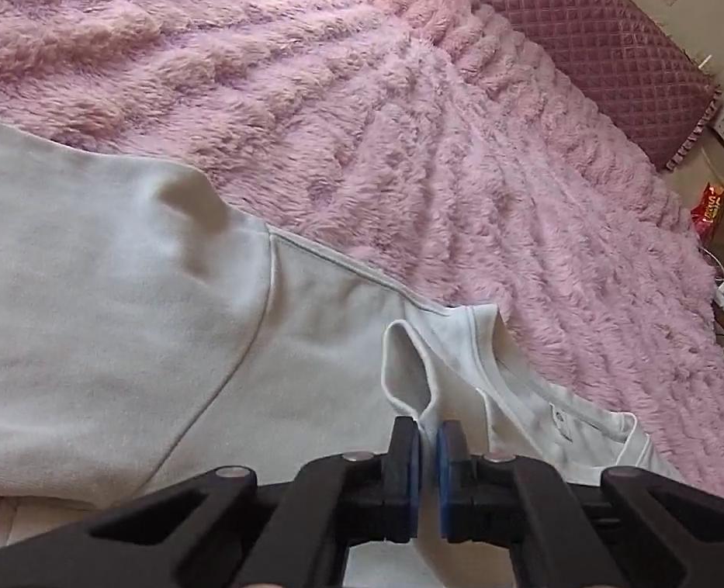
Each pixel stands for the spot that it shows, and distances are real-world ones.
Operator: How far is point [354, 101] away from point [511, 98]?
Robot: 92.0 centimeters.
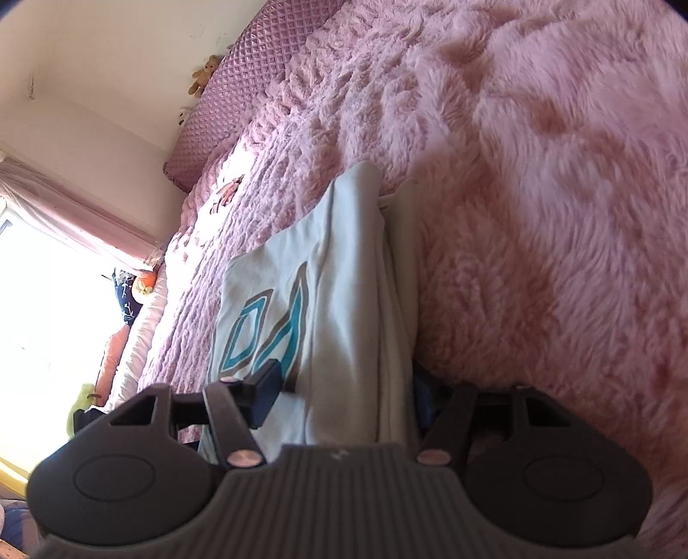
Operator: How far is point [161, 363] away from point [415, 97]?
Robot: 93.5 centimeters.
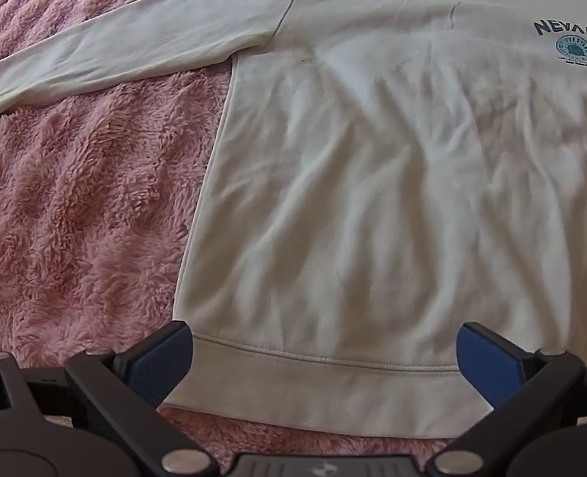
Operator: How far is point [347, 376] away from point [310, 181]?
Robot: 15.6 centimeters.
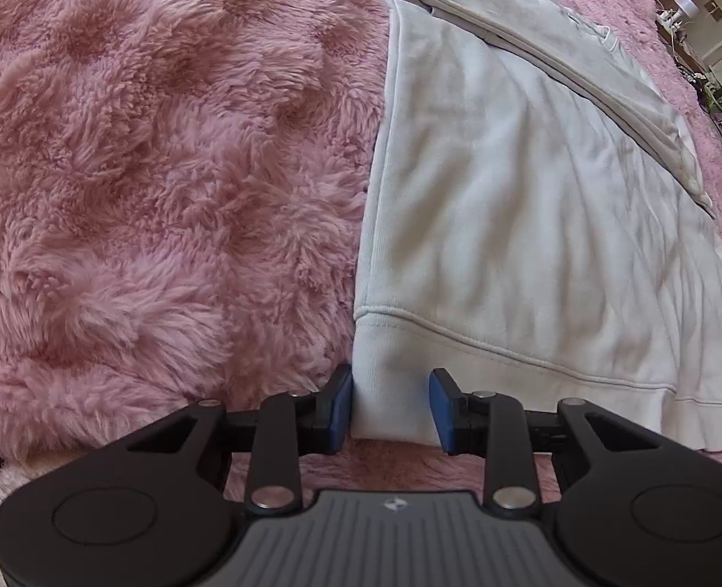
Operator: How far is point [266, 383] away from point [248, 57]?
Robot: 16.6 centimeters.
